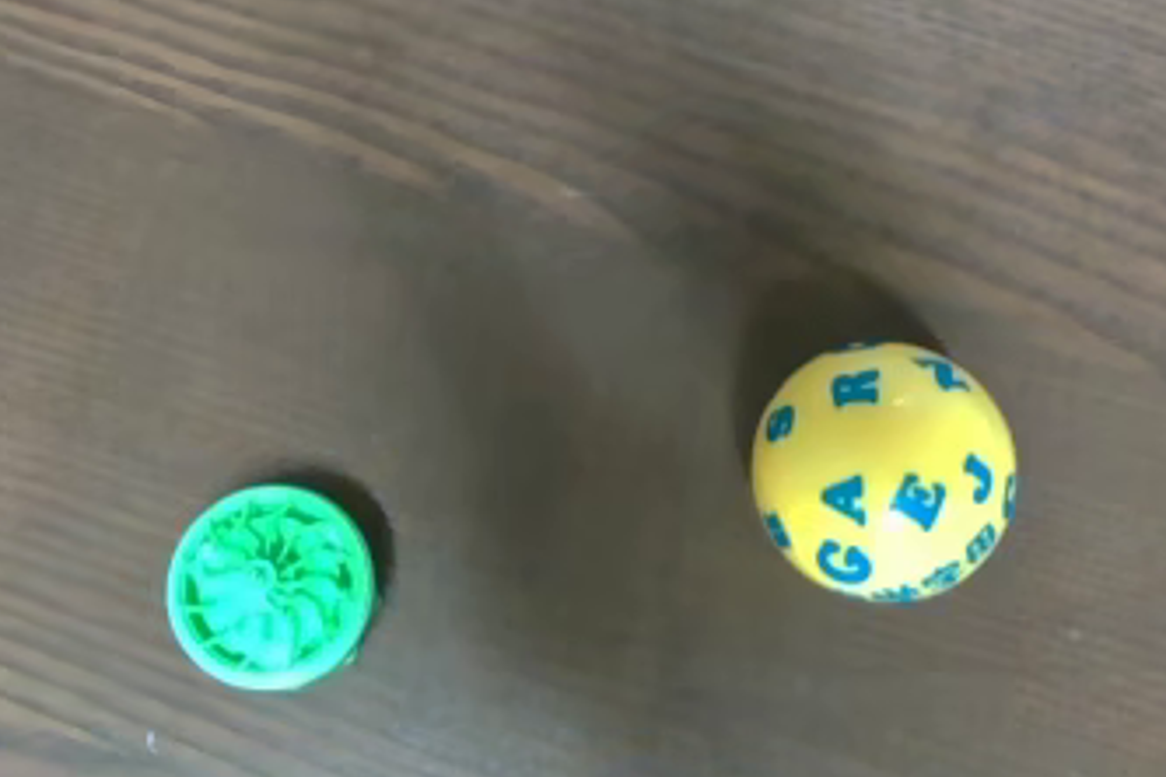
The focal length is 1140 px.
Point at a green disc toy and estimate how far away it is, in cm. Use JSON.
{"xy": [267, 596], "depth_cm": 28.6}
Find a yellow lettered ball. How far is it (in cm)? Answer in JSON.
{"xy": [884, 432], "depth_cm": 26.3}
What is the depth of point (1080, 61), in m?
0.362
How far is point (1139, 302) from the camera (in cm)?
34.2
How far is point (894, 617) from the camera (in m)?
0.316
